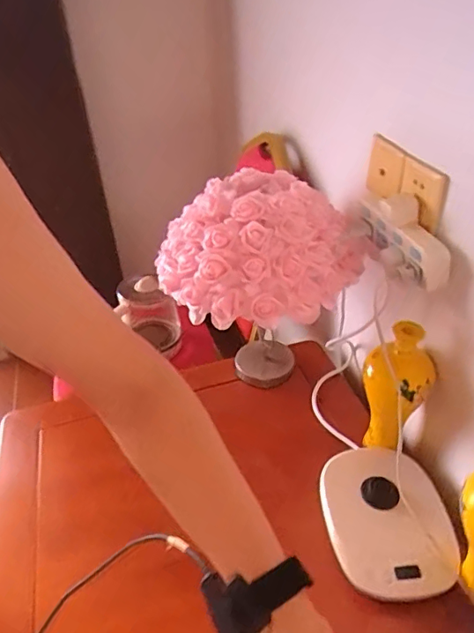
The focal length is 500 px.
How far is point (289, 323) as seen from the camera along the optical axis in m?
1.079

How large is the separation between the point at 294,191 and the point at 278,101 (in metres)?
0.499

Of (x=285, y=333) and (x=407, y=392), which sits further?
(x=285, y=333)

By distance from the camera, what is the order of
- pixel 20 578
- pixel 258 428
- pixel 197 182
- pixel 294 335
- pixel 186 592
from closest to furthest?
pixel 186 592 → pixel 20 578 → pixel 258 428 → pixel 294 335 → pixel 197 182

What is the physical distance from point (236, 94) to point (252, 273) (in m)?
0.785

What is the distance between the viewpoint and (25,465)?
2.810ft

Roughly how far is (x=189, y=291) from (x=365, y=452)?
0.372 m

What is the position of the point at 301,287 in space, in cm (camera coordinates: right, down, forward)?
(9.3, -4.1, 71.4)

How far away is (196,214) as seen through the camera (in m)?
0.763

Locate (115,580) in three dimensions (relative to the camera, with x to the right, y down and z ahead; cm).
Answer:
(-16.2, 35.4, 66.4)

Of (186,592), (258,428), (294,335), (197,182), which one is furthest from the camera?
(197,182)

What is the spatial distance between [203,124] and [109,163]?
497mm

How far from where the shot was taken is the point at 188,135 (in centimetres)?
151.2

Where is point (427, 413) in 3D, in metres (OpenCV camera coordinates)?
(0.283, 0.144, 0.734)

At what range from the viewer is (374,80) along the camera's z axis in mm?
626

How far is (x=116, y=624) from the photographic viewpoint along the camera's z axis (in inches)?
24.80

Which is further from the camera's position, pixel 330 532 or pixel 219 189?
pixel 219 189

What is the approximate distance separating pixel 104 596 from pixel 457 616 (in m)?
0.453

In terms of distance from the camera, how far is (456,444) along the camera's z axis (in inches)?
28.11

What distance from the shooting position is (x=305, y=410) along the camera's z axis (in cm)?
90.1

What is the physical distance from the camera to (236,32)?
1.183 meters

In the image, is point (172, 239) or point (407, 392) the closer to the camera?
point (407, 392)

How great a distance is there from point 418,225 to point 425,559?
436 mm
